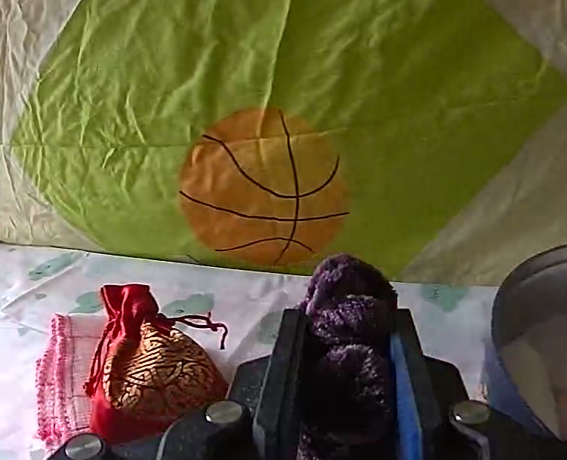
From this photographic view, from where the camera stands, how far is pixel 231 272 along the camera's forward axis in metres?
0.437

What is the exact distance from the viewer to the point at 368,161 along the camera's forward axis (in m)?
0.342

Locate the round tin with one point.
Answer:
(502, 318)

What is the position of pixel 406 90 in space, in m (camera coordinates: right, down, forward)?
(0.085, -0.098, 0.306)

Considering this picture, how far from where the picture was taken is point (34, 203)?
48.7cm

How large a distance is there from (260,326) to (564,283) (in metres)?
0.229

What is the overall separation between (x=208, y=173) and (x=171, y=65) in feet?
0.313

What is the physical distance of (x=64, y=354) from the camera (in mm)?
261

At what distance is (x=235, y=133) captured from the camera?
36.0cm

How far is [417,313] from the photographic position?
1.124 feet

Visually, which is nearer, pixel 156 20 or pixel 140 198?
pixel 156 20

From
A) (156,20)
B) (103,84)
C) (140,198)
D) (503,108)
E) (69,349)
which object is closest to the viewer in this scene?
(69,349)

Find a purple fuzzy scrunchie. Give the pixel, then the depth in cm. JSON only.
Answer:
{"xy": [349, 386], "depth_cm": 10.1}

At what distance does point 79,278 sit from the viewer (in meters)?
0.458

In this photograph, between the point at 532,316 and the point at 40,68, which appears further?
the point at 40,68

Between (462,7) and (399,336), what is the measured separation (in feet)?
0.844

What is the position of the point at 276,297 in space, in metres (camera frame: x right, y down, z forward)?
(-0.006, 0.058, 0.397)

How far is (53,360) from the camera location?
264mm

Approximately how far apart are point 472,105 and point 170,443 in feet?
0.992

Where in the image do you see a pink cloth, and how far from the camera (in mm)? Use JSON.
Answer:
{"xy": [58, 386], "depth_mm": 244}
